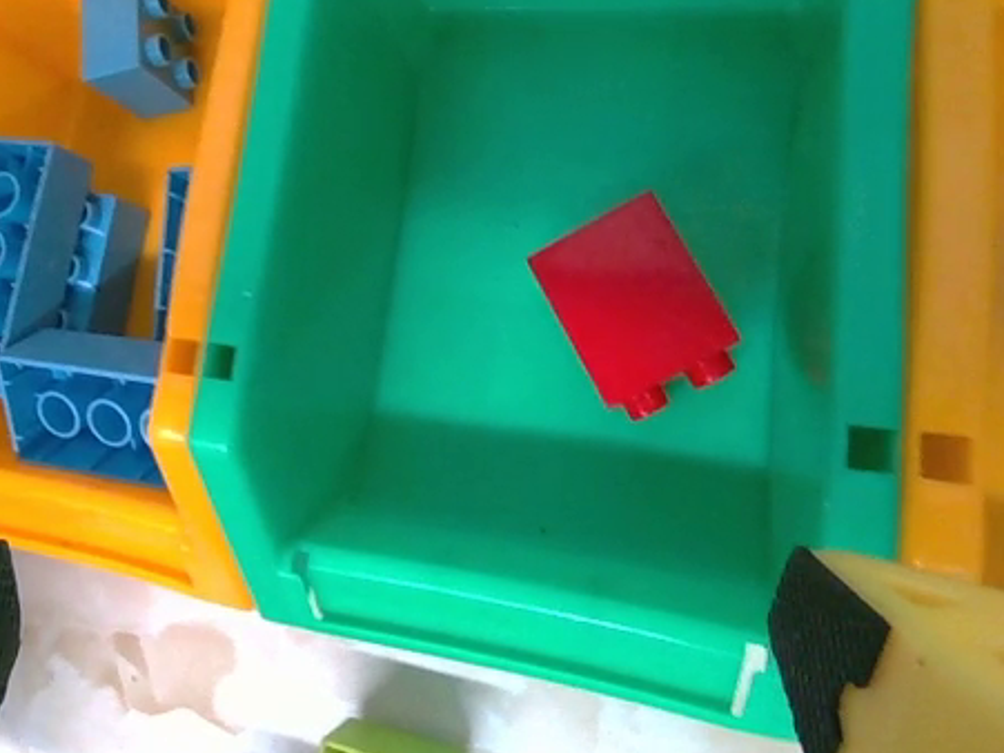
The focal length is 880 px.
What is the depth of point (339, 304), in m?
0.209
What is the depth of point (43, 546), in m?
0.226
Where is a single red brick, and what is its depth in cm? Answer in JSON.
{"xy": [635, 301], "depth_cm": 19.1}
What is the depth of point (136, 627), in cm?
25.2
